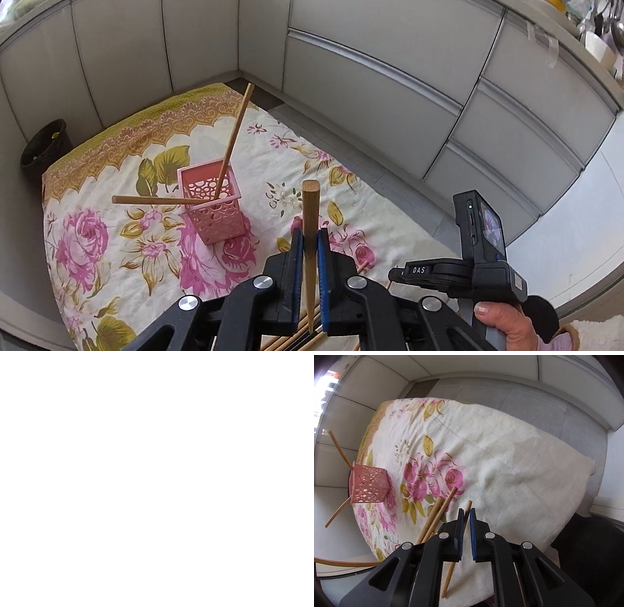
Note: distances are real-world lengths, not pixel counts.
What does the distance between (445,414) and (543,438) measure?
6.48 inches

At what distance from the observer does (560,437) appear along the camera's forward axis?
13.91 inches

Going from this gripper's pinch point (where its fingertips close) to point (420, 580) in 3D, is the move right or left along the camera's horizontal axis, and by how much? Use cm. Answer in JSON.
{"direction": "left", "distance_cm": 2.3}

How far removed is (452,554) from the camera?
0.216 feet

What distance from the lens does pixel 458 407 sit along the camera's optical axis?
0.178 m

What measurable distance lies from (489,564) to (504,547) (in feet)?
0.343

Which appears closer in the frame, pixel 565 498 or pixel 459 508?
pixel 565 498

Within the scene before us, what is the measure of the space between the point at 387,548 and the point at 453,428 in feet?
1.190

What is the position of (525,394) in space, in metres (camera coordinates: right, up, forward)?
(0.287, 0.431, 0.412)

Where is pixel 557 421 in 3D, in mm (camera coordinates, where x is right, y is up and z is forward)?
(392, 270, 354)

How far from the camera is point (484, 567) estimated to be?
141mm

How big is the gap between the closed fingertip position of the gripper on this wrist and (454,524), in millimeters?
36

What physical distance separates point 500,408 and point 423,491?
1.667 ft

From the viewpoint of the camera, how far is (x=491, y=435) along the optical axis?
14.9cm

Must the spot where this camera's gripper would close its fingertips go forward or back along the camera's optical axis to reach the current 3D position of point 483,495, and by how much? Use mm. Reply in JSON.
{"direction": "forward", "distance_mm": 22}

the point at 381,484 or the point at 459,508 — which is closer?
the point at 459,508

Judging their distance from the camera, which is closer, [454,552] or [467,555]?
[454,552]

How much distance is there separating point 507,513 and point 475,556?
0.271 ft

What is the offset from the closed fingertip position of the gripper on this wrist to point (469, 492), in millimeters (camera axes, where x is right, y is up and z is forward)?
(3, 24, 31)

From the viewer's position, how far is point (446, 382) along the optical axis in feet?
2.070

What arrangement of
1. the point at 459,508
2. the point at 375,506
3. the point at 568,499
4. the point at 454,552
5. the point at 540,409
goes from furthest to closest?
1. the point at 540,409
2. the point at 375,506
3. the point at 459,508
4. the point at 568,499
5. the point at 454,552

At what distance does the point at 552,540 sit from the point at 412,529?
0.237m

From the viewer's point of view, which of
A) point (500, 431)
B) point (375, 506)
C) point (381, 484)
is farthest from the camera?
point (375, 506)

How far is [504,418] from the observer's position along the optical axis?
5.63 inches

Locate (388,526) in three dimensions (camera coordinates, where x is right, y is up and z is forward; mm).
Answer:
(-211, -116, 254)

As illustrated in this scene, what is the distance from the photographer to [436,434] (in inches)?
7.59
